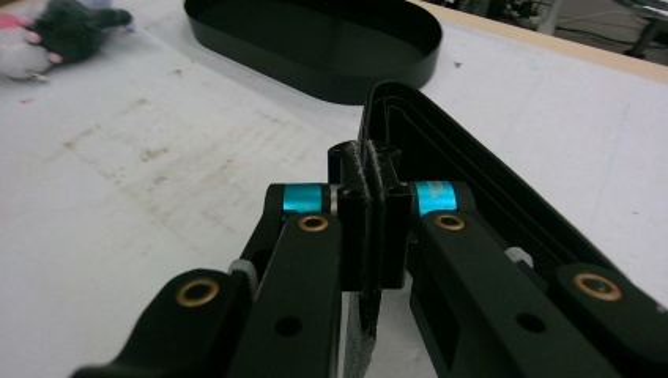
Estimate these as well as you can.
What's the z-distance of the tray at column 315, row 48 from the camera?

approx. 35.6cm

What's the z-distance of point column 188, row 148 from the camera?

approx. 26.9cm

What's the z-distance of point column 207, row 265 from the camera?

approx. 20.4cm

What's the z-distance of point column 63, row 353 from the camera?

approx. 17.5cm

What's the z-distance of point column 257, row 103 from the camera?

approx. 30.3cm

